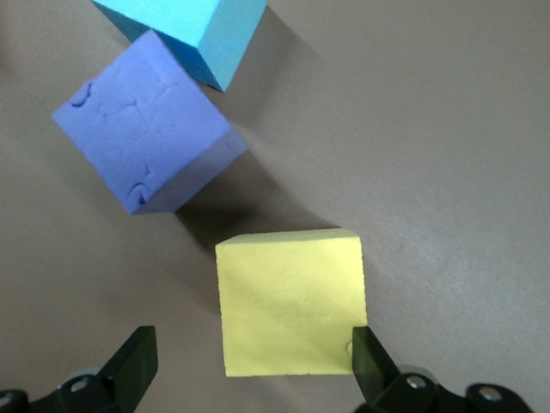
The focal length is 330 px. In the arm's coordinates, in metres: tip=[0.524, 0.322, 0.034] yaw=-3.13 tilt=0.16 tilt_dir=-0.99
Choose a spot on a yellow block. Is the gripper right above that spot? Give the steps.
Yellow block: pixel (290, 301)
Spot straight below the gripper: (255, 329)
Offset right in the picture ≈ 0.018 m
Offset up in the picture ≈ 0.019 m
Picture right, in the arm's axes = (cos(yaw), sin(yaw)) = (cos(-3.13), sin(-3.13)) = (-1.000, -0.012)
Picture up, in the arm's axes = (-sin(yaw), cos(yaw)) = (0.012, -1.000)
Move = offset right · picture right + offset up · picture up = 0.018 · (-1.000, -0.012) + 0.019 · (0.012, -1.000) = (-0.018, -0.019) m
Goal = tip + move = (0.524, 0.322) + (-0.018, -0.019) = (0.506, 0.303) m
Distance to move = √((-0.018)² + (-0.019)²) = 0.026 m
Lined up (within 0.02 m)? 0.026 ≥ 0.02, so no
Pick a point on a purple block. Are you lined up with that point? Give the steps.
Purple block: pixel (141, 141)
Spot straight below the gripper: (255, 329)
Offset right in the picture ≈ -0.047 m
Offset up in the picture ≈ 0.091 m
Picture right, in the arm's axes = (cos(yaw), sin(yaw)) = (cos(-3.13), sin(-3.13)) = (-1.000, -0.012)
Picture up, in the arm's axes = (-sin(yaw), cos(yaw)) = (0.012, -1.000)
Move = offset right · picture right + offset up · picture up = -0.047 · (-1.000, -0.012) + 0.091 · (0.012, -1.000) = (0.048, -0.090) m
Goal = tip + move = (0.524, 0.322) + (0.048, -0.090) = (0.572, 0.232) m
Distance to move = √(0.048² + (-0.090)²) = 0.102 m
Lined up (within 0.02 m)? 0.102 ≥ 0.02, so no
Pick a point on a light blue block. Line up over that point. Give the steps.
Light blue block: pixel (184, 31)
Spot straight below the gripper: (255, 329)
Offset right in the picture ≈ -0.027 m
Offset up in the picture ≈ 0.139 m
Picture right, in the arm's axes = (cos(yaw), sin(yaw)) = (cos(-3.13), sin(-3.13)) = (-1.000, -0.012)
Picture up, in the arm's axes = (-sin(yaw), cos(yaw)) = (0.012, -1.000)
Move = offset right · picture right + offset up · picture up = -0.027 · (-1.000, -0.012) + 0.139 · (0.012, -1.000) = (0.029, -0.139) m
Goal = tip + move = (0.524, 0.322) + (0.029, -0.139) = (0.553, 0.183) m
Distance to move = √(0.029² + (-0.139)²) = 0.142 m
Lined up before the move (within 0.02 m)? 0.142 ≥ 0.02, so no
